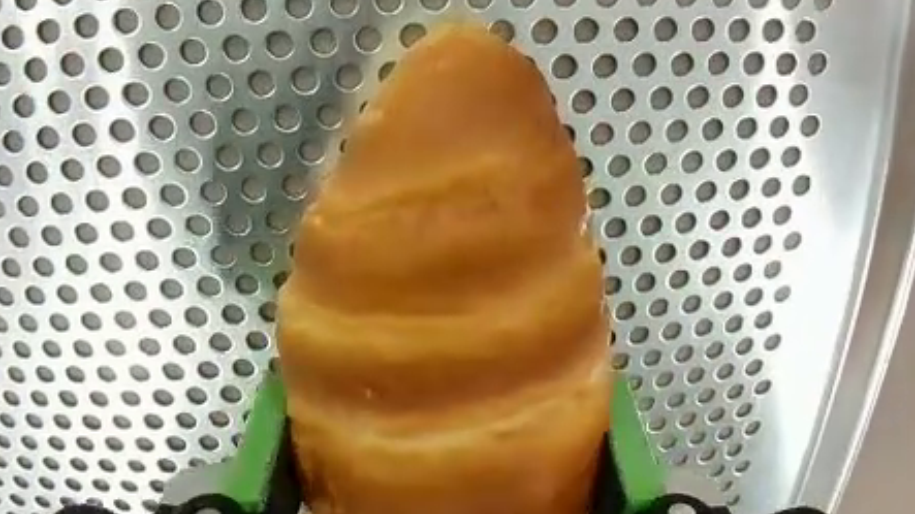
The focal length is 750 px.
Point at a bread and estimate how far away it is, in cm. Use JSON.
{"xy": [447, 327], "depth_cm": 10.9}
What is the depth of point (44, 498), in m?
0.169
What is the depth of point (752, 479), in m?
0.190
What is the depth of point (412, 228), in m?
0.110
